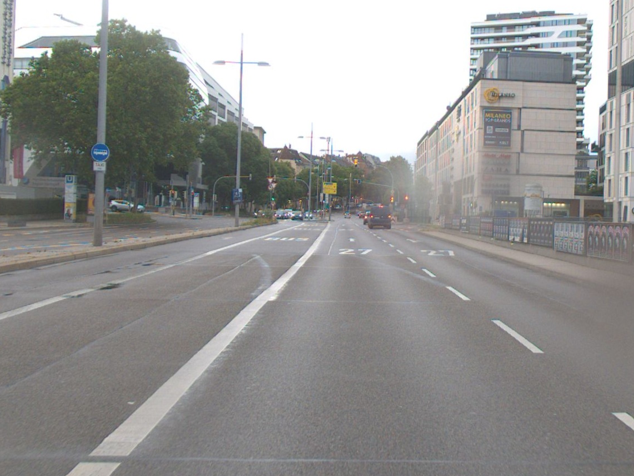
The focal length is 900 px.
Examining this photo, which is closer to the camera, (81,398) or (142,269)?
(81,398)

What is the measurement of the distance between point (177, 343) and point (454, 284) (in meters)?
10.3

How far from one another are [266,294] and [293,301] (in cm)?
135

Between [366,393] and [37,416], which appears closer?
[37,416]

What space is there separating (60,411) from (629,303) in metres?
11.6

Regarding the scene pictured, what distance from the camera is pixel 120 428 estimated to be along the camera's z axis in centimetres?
649

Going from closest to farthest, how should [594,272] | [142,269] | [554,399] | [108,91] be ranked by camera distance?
[554,399], [594,272], [142,269], [108,91]

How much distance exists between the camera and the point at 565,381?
8.34m

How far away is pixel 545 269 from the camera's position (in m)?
23.9

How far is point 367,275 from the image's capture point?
2274 cm

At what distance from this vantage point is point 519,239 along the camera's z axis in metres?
34.5

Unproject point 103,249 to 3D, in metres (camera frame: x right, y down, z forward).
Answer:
(-7.26, 0.37, 31.36)

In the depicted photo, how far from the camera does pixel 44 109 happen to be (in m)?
74.8

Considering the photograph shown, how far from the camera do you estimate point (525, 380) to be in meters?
8.39

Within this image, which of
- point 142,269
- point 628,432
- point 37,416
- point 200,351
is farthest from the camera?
point 142,269

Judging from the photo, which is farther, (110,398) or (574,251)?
(574,251)

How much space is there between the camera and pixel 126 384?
26.9 ft

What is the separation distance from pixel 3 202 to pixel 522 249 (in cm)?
5163

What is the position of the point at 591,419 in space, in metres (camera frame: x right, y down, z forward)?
(2.10, 1.32, 6.77)

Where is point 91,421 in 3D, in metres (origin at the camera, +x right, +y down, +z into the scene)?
(-1.60, 1.25, 6.59)

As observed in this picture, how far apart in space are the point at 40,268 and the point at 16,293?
7192 millimetres

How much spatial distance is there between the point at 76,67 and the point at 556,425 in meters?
76.5

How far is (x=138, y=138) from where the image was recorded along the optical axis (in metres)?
77.1
